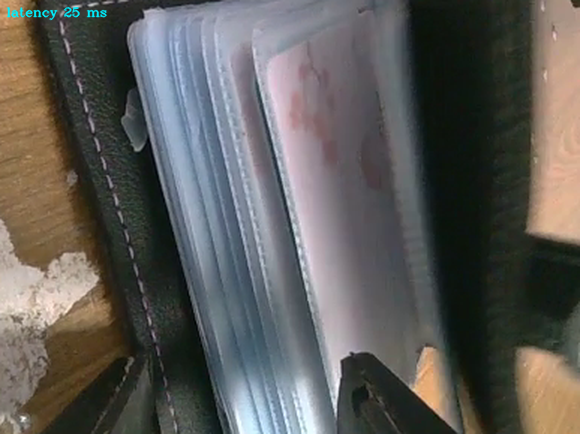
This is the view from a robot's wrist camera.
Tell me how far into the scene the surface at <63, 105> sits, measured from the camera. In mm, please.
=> Depth: 83 mm.
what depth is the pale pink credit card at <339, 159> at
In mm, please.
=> The camera is 99 mm from the pale pink credit card at <339, 159>.
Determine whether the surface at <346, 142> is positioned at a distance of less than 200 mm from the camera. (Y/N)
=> Y
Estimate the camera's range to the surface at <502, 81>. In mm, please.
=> 85 mm, roughly.
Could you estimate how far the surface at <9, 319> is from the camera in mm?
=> I'd estimate 80 mm.
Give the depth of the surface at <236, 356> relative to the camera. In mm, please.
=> Roughly 97 mm.
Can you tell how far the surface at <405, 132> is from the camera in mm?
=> Around 107 mm.
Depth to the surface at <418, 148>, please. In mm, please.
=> 107 mm.
